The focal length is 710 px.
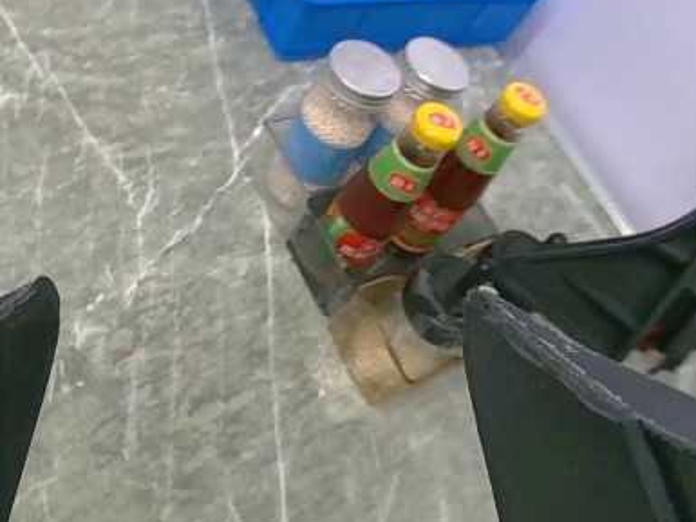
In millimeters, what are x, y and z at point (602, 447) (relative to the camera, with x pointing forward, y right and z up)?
(89, 30, -22)

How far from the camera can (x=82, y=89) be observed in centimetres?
58.7

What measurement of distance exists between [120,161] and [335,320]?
21.9 centimetres

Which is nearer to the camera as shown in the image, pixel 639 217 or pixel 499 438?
pixel 499 438

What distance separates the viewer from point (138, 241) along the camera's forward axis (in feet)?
1.770

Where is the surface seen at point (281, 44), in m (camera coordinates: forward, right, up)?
(0.693, -0.067, 0.217)

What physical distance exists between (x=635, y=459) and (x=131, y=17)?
66.9cm

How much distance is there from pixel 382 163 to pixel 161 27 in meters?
0.313

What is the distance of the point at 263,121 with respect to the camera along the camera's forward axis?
0.650m

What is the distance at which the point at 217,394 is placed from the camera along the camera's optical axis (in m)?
0.508

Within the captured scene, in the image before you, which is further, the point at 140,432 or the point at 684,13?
the point at 684,13

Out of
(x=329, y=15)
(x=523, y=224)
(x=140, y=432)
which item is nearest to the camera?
(x=140, y=432)

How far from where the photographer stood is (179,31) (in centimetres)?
66.8

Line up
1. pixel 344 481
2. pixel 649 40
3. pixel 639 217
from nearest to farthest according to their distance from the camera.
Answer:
1. pixel 344 481
2. pixel 649 40
3. pixel 639 217

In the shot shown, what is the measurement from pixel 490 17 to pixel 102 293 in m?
0.558

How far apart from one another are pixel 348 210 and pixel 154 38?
0.284 metres

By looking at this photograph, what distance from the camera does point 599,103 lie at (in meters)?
0.852

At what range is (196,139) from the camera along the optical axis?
2.003 ft

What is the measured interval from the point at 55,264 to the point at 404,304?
0.253 meters

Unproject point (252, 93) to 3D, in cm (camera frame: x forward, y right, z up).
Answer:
(66.8, -9.2, 16.2)

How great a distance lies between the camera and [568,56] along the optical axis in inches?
34.10

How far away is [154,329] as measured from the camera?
1.676 feet

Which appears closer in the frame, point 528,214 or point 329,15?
point 329,15
